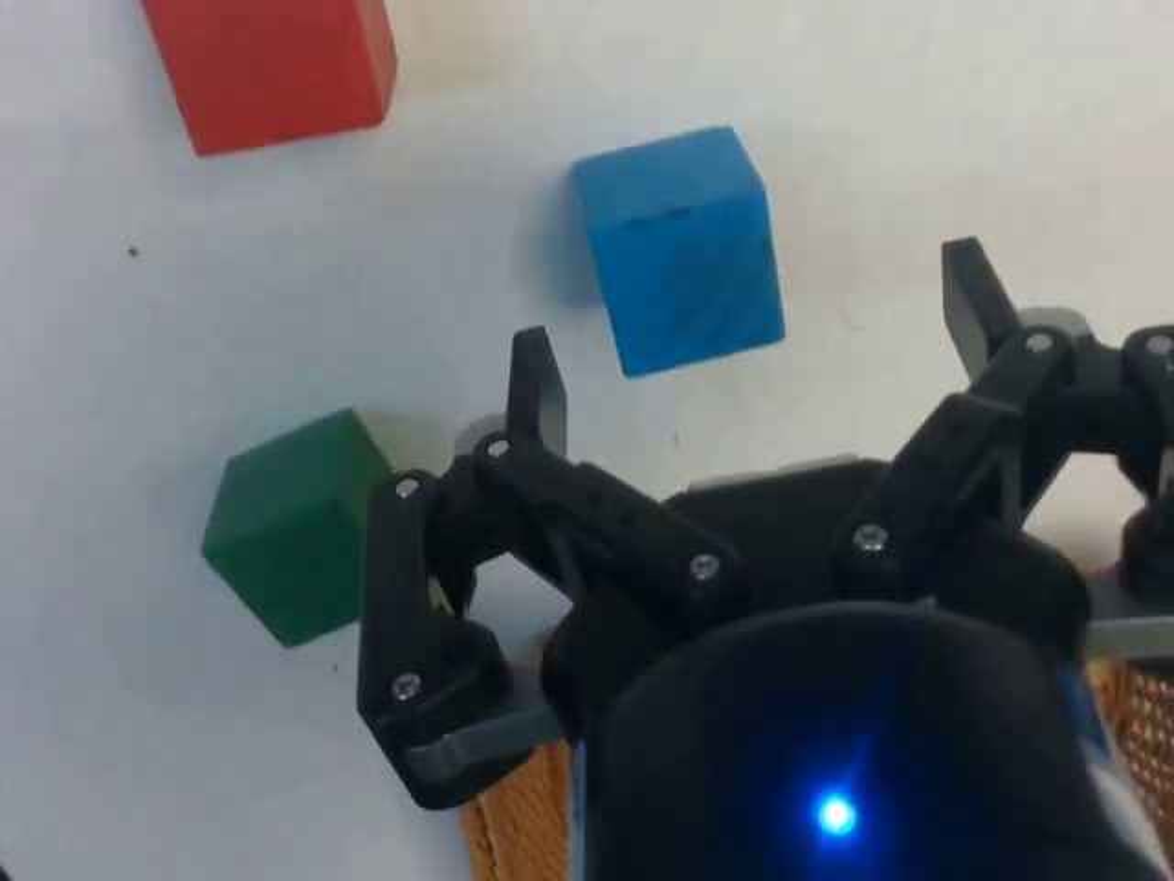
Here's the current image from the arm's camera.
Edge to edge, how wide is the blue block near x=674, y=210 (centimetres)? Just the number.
4.7
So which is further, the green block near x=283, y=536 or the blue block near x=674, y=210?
green block
